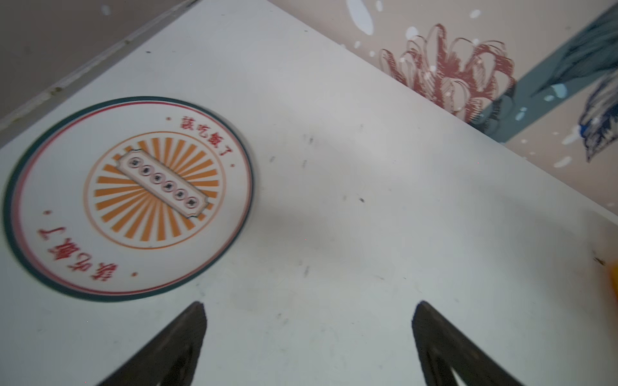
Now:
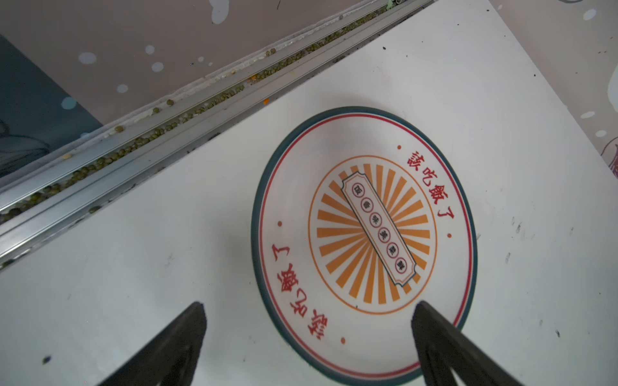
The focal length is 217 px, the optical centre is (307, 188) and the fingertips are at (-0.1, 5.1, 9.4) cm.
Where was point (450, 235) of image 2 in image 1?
[233, 165]
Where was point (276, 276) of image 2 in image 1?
[46, 251]
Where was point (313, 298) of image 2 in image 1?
[100, 255]
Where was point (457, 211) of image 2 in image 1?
[233, 145]
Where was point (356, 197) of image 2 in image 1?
[133, 168]
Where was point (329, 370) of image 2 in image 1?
[115, 297]
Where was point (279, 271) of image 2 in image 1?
[51, 247]
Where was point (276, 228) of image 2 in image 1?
[42, 216]
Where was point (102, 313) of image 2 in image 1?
out of view
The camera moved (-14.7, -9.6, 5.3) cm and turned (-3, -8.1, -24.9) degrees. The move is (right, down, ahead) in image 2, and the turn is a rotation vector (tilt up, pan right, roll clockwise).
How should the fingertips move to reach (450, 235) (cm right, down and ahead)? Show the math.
Same point in image 1: (233, 165)
Lens distortion: small
Corrected for the turn = (233, 165) rotated by (3, 8.1, 24.9) degrees = (283, 133)
Parallax in x = 283 - 450 = -167 px
Pixels from centre = 283 - 307 = -24 px
Depth = (focal length * move right - pixels from centre * move ahead) / parallax = (217 * (-14.7) - (-24) * 5.3) / (-167) = (-3189.9 - (-127.2)) / (-167) = -3062.7 / (-167) = 18.3 cm
Right of the camera ≈ 12.0 cm
Down from the camera ≈ 3.7 cm
Offset = (right, down, depth) - fingertips = (12.0, 3.7, 18.3) - (-0.1, 5.1, 9.4) = (12.1, -1.4, 8.9) cm
Would closing now pinch that exact spot? no
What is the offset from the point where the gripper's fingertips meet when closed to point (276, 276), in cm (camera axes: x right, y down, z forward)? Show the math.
Same point in image 1: (46, 251)
Lens distortion: small
Corrected for the turn = (46, 251) rotated by (3, 8.1, 24.9) degrees = (111, 138)
Parallax in x = 111 - 276 = -165 px
Pixels from centre = 111 - 307 = -196 px
Depth = (focal length * move right - pixels from centre * move ahead) / parallax = (217 * (-14.7) - (-196) * 5.3) / (-165) = (-3189.9 - (-1038.8)) / (-165) = -2151.1 / (-165) = 13.0 cm
Right of the camera ≈ -1.9 cm
Down from the camera ≈ 5.0 cm
Offset = (right, down, depth) - fingertips = (-1.9, 5.0, 13.0) - (-0.1, 5.1, 9.4) = (-1.8, -0.1, 3.6) cm
Would closing now pinch that exact spot? no
